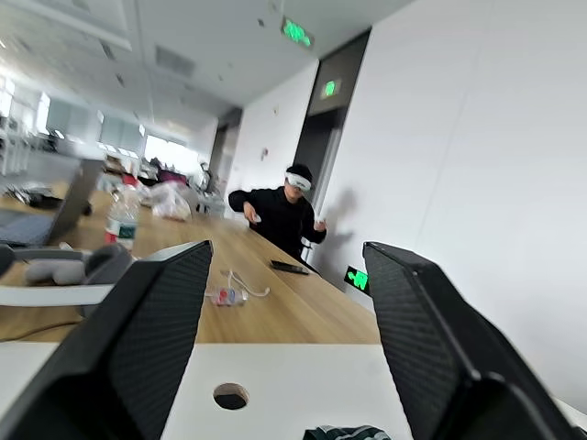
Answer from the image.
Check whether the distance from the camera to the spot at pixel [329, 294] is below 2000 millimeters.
Yes

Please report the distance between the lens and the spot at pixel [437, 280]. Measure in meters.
It's 0.068 meters away.

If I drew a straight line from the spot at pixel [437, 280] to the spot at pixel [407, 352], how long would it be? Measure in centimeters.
Somewhere around 1.9 centimeters.

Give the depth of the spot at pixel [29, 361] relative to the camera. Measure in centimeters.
I'd estimate 33.1 centimeters.

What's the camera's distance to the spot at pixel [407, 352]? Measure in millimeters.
Estimated at 69 millimeters.

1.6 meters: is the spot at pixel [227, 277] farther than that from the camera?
No

